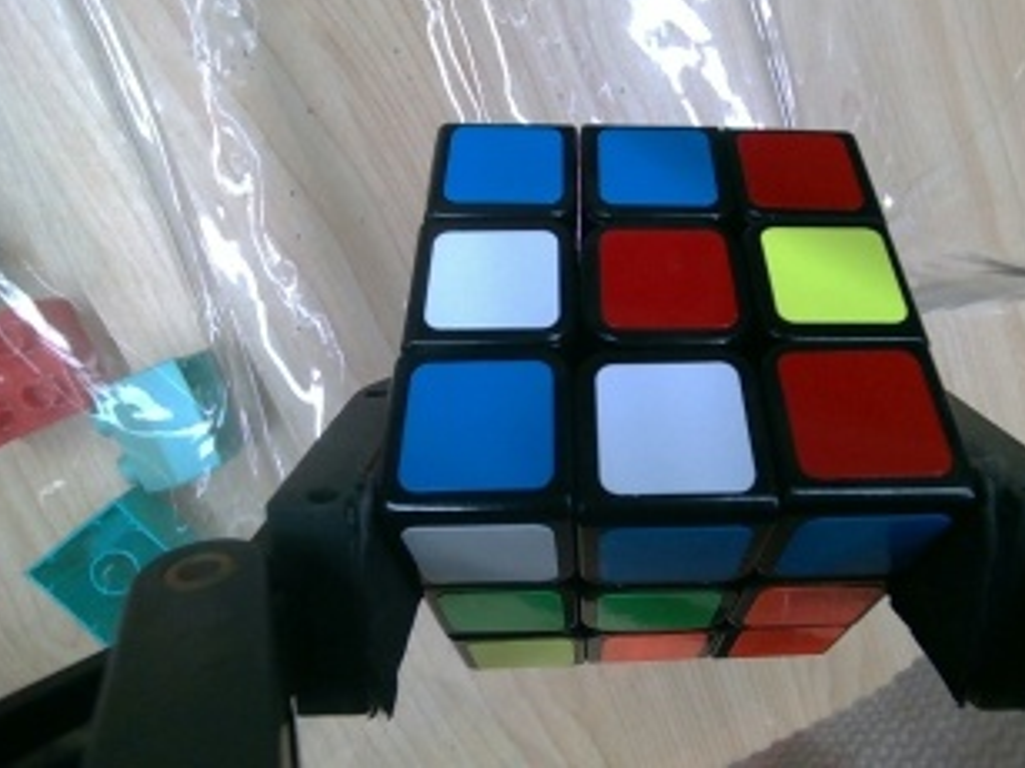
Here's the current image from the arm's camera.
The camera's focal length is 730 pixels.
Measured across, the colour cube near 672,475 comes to 2 in.
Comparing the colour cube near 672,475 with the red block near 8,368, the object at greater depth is the red block.
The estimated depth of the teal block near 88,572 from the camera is 8 in.
